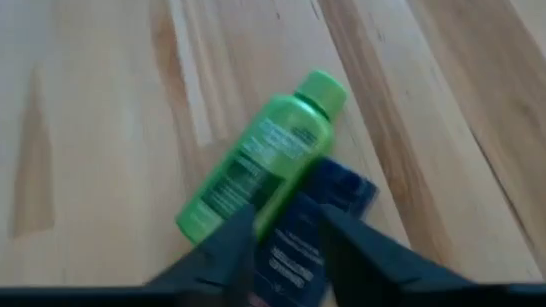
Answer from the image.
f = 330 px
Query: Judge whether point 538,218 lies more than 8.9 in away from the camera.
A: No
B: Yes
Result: A
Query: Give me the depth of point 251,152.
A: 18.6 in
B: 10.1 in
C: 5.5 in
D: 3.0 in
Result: C
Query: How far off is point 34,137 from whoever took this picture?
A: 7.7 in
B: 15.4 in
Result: A
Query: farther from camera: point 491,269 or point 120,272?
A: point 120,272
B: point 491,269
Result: A
